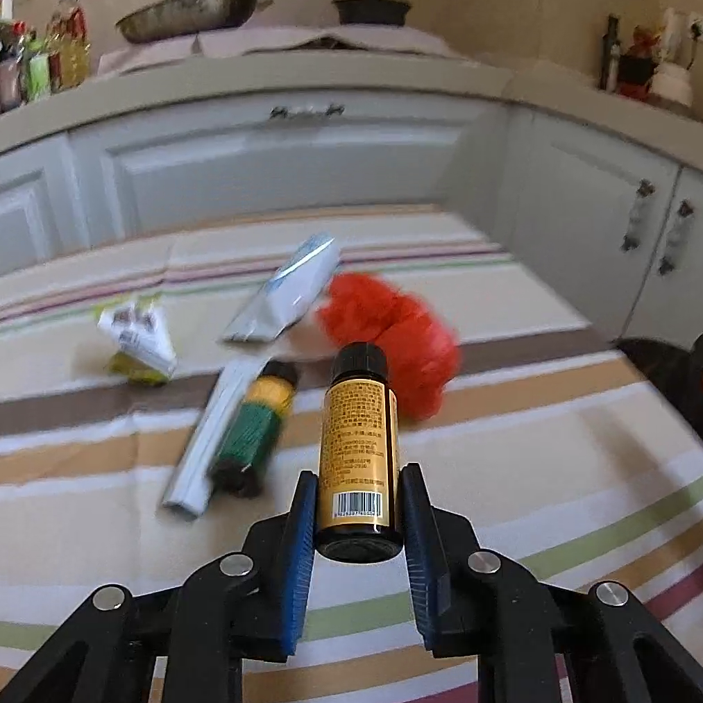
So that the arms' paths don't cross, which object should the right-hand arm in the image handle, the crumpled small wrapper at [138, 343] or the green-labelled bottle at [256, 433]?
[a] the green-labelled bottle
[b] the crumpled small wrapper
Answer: a
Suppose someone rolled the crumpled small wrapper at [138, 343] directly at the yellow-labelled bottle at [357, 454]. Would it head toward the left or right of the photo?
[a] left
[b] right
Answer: b
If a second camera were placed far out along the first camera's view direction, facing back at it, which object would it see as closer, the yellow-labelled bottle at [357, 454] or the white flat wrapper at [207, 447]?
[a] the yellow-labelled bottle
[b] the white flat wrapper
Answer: b
